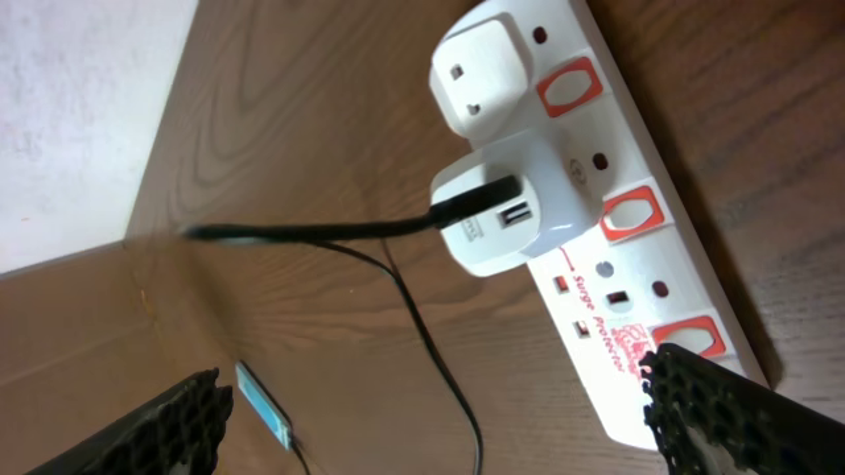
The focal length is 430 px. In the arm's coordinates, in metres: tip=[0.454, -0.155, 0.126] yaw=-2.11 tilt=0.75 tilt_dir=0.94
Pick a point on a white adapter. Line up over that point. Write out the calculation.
White adapter: pixel (508, 235)
Going straight down, the gripper lands at: (610, 250)
Error right in the image ≈ -0.027 m
Error up in the image ≈ 0.008 m
Image right, in the arm's axes = (cos(yaw), sin(yaw)) = (cos(-2.11), sin(-2.11)) = (-0.513, -0.858)
Image up, in the arm's axes = (-sin(yaw), cos(yaw)) = (0.858, -0.513)
Move = error right · image right + error up · image up = -0.027 · (-0.513, -0.858) + 0.008 · (0.858, -0.513) = (0.021, 0.019) m
New position = tip + move = (0.454, -0.155) + (0.021, 0.019) = (0.475, -0.136) m
Distance to move = √(0.021² + 0.019²) = 0.028 m
Already lined up (within 0.02 m)? 0.028 ≥ 0.02, so no
